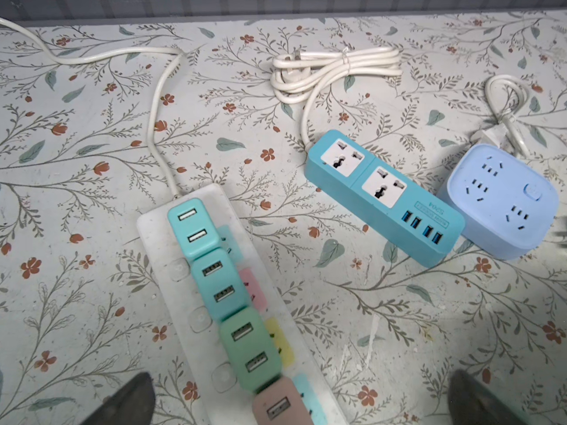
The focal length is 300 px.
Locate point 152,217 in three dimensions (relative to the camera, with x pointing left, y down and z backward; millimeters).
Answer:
(111, 4, -260)

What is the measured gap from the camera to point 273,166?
0.326m

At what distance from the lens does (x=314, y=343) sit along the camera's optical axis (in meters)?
0.243

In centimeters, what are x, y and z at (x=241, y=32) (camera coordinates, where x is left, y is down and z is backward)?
(5.8, -24.0, -43.2)

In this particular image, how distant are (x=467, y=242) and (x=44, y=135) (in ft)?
1.508

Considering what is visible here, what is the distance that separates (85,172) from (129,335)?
0.552ft

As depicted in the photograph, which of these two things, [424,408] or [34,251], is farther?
[34,251]

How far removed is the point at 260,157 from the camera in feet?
1.086

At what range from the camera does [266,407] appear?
6.25 inches

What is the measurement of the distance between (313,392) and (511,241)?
0.216 m

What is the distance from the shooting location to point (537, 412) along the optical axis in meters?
0.220

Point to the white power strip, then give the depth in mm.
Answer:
[152, 234], 253 mm

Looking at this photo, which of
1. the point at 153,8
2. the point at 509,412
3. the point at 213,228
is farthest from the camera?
the point at 153,8

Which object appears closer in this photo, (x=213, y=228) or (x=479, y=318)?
(x=213, y=228)

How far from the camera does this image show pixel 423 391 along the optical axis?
0.227 meters

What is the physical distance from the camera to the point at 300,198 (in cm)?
30.8

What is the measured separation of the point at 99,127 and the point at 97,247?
0.141 metres

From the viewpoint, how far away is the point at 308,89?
0.373m
